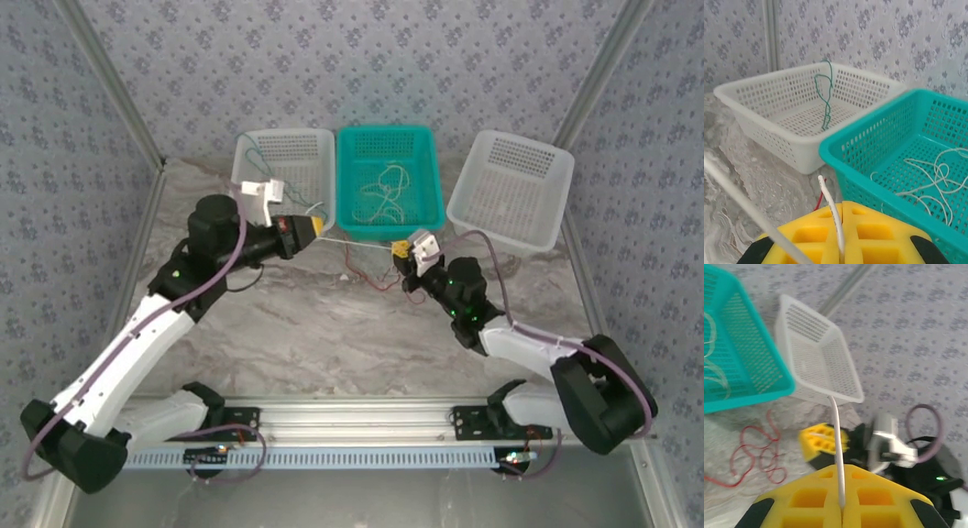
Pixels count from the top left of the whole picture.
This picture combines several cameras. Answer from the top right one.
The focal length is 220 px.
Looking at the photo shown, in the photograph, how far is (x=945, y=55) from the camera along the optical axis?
1.487 feet

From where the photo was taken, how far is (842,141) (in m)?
0.299

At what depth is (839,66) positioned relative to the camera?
1.984 ft

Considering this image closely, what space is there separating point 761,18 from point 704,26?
19.0 cm

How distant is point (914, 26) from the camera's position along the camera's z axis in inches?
18.59

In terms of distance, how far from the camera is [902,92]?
465 mm

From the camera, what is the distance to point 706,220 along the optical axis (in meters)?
0.289

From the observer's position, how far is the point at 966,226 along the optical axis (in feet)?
0.994

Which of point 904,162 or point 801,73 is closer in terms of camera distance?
point 904,162

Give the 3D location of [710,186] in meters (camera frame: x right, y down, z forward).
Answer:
(-0.199, 0.086, 0.340)

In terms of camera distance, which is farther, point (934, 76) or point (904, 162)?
point (934, 76)

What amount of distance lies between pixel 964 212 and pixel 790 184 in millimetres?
278

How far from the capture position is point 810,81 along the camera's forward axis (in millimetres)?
584

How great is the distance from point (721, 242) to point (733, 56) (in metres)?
0.628

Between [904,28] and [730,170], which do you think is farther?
[904,28]

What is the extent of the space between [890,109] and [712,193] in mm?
327

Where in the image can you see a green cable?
[826, 99]

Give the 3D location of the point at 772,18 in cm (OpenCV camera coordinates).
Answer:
(-22.1, -39.3, 74.5)
